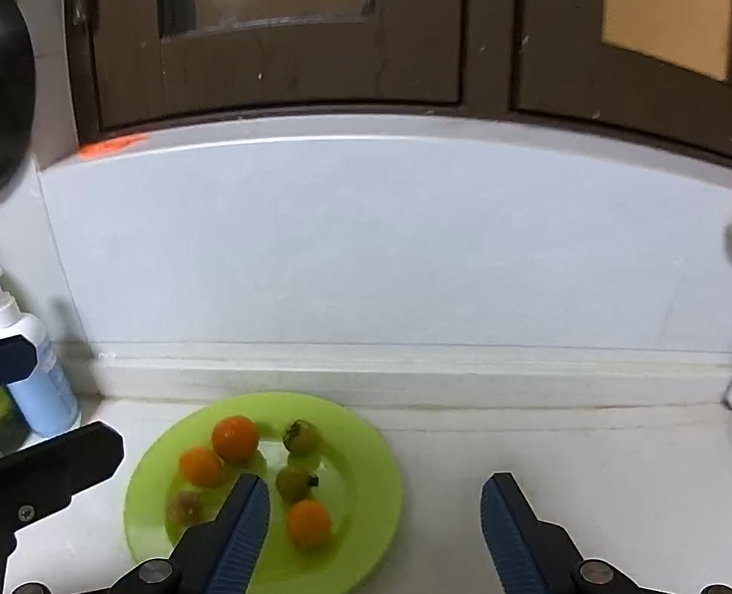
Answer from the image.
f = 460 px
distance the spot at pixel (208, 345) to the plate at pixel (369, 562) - 25.1 centimetres.
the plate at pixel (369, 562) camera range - 27.3 centimetres.
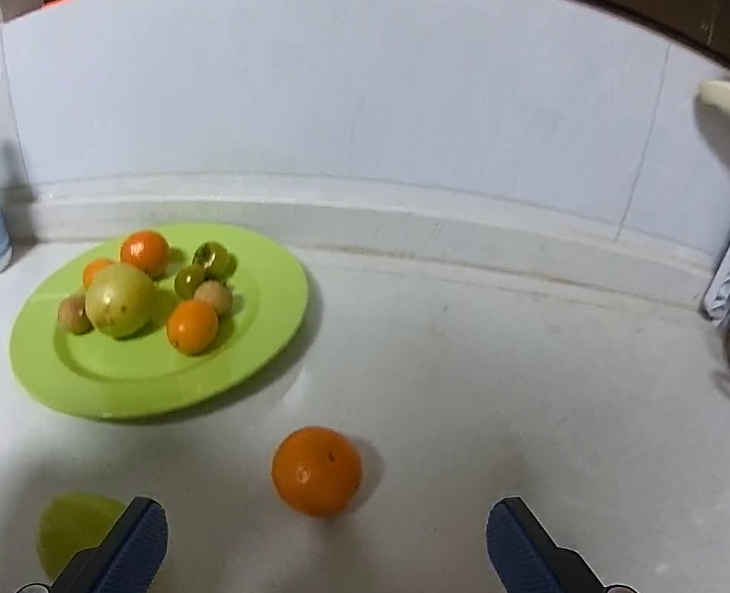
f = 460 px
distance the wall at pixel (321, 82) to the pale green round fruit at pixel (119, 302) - 22.4 centimetres.
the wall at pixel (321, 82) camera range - 33.8 centimetres.
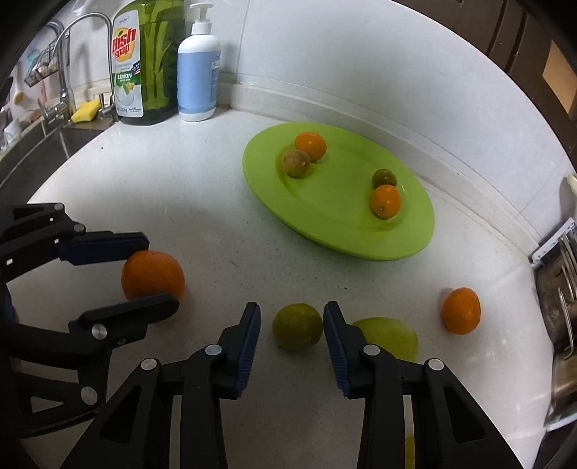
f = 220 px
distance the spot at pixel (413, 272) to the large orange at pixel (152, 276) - 20.9 centimetres.
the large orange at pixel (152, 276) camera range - 10.3 centimetres.
